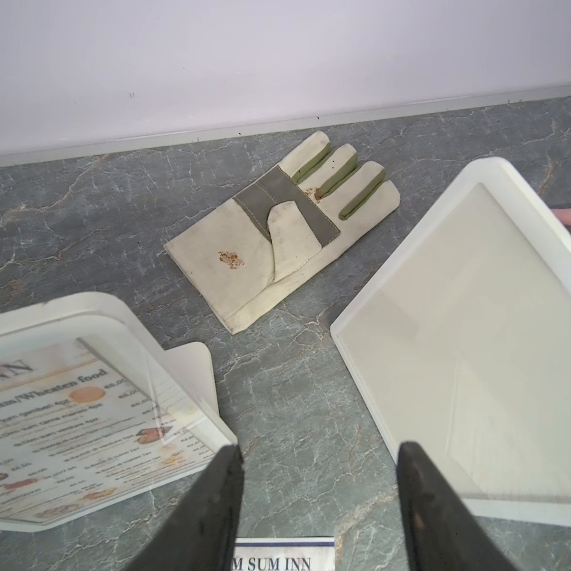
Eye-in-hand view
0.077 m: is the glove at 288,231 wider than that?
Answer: yes
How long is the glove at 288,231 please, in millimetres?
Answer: My estimate is 250 mm.
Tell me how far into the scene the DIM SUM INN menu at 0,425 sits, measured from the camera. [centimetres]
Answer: I'd estimate 15 cm.
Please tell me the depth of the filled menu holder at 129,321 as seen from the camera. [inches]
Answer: Maybe 5 in.
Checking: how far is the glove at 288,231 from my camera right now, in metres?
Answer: Somewhere near 0.37 m.
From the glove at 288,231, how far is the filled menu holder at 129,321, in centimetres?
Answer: That's roughly 25 cm.
